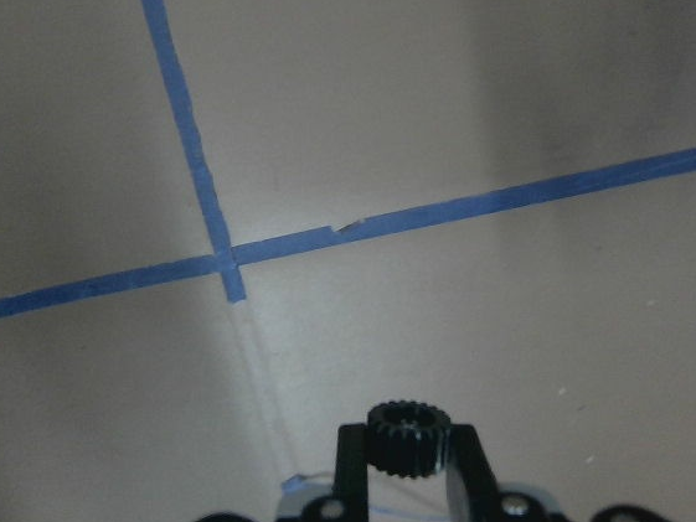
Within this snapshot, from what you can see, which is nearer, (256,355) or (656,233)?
(656,233)

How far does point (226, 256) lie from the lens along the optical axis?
283 mm

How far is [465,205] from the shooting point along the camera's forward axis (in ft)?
0.865

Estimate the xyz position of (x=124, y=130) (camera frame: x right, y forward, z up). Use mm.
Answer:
(-105, 275, 62)

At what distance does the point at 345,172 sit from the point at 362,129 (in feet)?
0.070

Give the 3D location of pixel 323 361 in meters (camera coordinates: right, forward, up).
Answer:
(-0.012, 0.291, -0.050)

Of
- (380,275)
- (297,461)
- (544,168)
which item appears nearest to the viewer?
(544,168)

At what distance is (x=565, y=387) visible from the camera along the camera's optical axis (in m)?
0.279

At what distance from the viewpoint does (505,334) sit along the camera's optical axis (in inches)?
10.86

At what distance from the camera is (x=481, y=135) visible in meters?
0.255

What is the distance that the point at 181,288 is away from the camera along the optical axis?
0.952ft

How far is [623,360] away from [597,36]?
0.486ft

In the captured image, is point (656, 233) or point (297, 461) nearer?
point (656, 233)

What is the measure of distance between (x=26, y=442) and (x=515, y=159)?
0.299 metres

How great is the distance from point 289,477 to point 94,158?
19.0cm

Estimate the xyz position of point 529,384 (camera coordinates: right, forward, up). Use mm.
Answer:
(89, 281, -61)

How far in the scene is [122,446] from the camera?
1.039ft

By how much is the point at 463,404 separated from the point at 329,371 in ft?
0.226

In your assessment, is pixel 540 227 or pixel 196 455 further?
pixel 196 455

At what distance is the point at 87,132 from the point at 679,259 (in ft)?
0.924

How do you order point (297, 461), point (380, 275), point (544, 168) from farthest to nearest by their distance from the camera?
point (297, 461), point (380, 275), point (544, 168)

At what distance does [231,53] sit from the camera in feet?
0.854

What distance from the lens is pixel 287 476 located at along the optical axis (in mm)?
309
